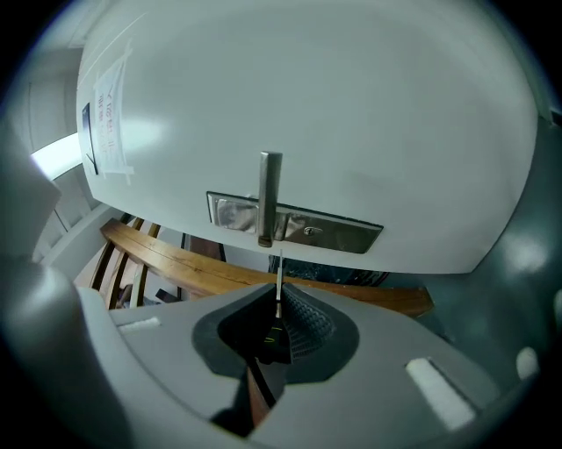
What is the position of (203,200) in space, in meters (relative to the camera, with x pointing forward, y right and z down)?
(0.233, -0.153, -0.042)

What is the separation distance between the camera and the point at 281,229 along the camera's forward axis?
24.0 cm

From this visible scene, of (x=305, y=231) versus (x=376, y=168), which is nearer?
(x=376, y=168)

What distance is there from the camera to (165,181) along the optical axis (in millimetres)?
219

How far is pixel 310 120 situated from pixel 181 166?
0.750ft

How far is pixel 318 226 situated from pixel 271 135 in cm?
16.3

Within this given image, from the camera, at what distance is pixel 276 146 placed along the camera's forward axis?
0.168 meters

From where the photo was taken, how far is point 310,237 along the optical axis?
245 mm

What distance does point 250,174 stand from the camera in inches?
7.72

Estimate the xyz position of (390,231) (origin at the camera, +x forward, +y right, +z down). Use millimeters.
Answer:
(222, 216, 20)

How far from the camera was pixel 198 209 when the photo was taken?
24.7 centimetres

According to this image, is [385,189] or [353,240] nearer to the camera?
[385,189]

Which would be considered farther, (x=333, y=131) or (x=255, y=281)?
(x=255, y=281)

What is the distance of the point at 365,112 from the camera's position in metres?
0.124

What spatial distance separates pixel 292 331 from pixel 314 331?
0.030 metres

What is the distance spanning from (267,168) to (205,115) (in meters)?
0.145

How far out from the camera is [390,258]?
0.864 feet
